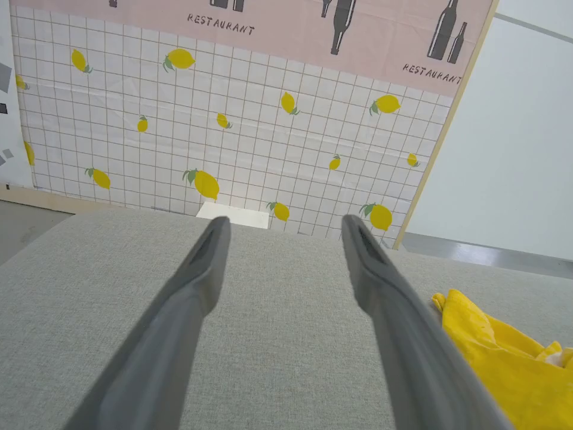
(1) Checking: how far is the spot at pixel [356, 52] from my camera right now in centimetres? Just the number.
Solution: 78.2
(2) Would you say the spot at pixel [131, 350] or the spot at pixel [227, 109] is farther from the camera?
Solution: spot at pixel [227, 109]
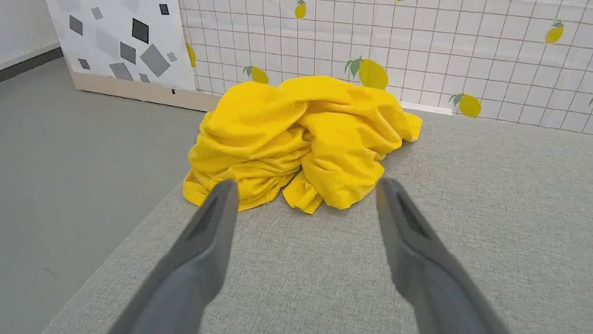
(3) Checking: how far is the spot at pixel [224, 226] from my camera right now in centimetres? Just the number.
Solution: 9.3
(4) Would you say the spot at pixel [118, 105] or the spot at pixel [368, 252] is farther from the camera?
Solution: spot at pixel [118, 105]
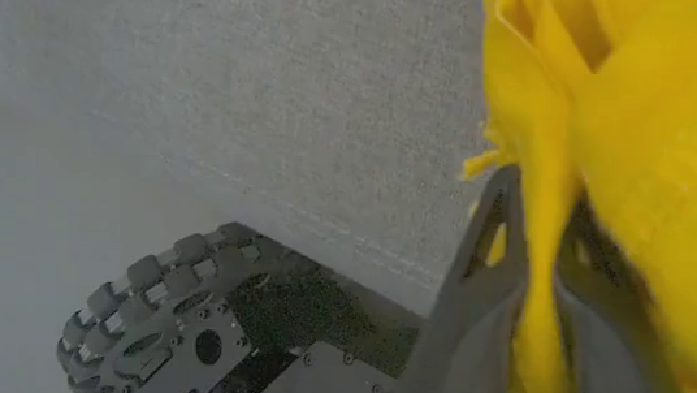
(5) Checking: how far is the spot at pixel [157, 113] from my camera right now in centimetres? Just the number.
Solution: 25.4
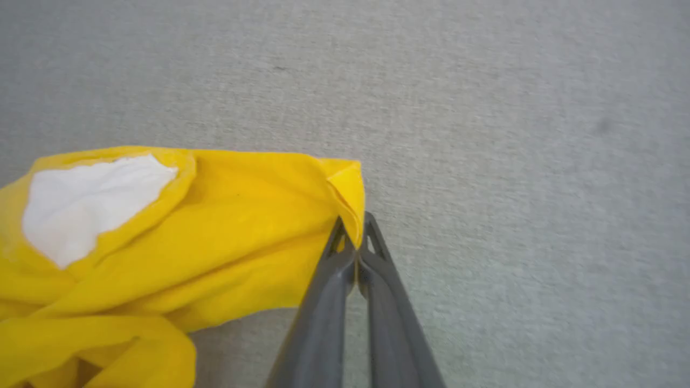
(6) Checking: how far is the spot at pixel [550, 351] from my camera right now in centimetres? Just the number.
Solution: 11.7
